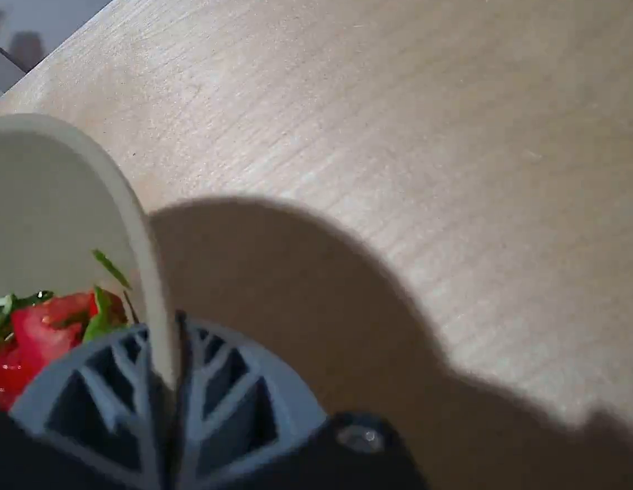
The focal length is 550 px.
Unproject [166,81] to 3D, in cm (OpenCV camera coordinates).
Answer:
(-8.0, -9.1, 28.9)

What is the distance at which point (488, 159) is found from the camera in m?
0.183

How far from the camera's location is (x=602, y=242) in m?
0.157

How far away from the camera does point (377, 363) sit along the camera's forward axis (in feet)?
0.562

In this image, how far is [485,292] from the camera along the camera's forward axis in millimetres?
166

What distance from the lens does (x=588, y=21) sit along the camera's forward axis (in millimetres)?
185

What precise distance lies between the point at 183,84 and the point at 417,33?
4.98 inches

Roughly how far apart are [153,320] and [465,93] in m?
0.143

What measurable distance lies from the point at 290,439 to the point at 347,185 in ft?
0.441

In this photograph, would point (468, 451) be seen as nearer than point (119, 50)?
Yes

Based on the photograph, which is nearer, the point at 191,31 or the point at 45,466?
the point at 45,466

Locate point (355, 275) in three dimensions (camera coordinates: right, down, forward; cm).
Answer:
(1.3, 1.0, 18.7)

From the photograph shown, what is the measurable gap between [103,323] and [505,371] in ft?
0.353

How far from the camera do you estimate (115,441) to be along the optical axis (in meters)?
0.079

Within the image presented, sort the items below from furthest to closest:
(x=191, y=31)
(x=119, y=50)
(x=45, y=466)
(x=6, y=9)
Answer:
(x=6, y=9), (x=119, y=50), (x=191, y=31), (x=45, y=466)

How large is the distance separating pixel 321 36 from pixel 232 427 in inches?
7.99

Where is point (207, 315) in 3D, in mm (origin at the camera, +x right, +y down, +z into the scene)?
(-40, 28, 207)

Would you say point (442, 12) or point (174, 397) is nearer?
point (174, 397)

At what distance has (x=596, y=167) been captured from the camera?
6.53 inches

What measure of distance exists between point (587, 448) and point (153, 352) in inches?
4.19

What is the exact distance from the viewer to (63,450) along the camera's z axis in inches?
2.69

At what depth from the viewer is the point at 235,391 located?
0.291 feet

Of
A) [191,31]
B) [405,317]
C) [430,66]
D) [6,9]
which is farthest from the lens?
[6,9]
